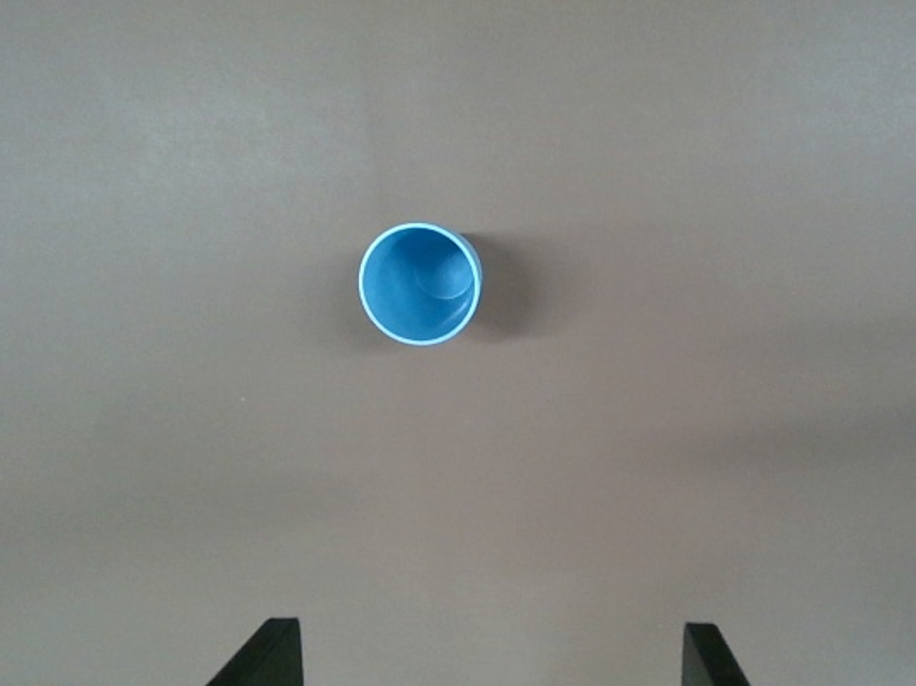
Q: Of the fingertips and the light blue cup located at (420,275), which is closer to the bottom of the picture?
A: the fingertips
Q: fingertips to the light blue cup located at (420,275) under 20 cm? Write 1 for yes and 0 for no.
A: 0
